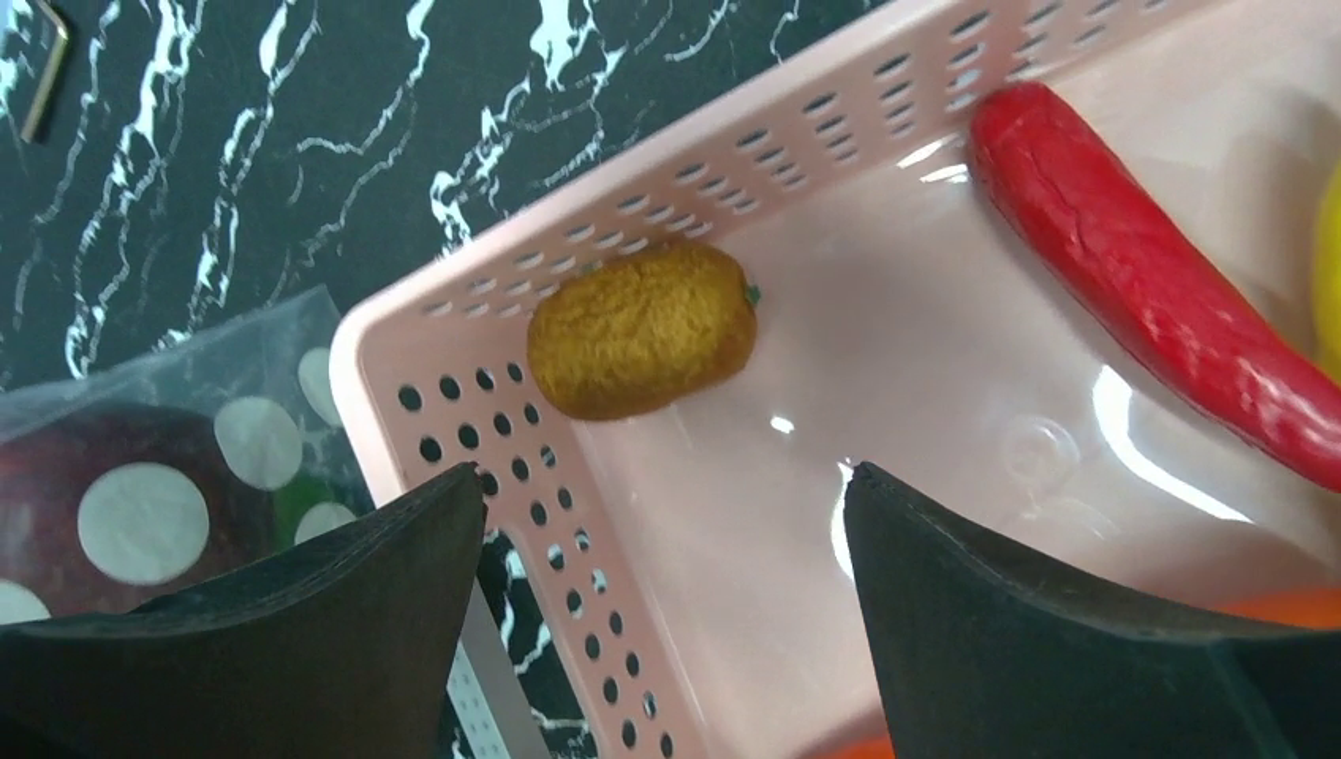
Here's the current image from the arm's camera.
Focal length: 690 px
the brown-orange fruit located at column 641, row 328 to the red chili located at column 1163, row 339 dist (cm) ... 11.7
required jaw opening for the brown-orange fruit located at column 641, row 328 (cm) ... 4.0
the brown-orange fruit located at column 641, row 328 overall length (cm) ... 6.3
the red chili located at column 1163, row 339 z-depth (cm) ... 14.7
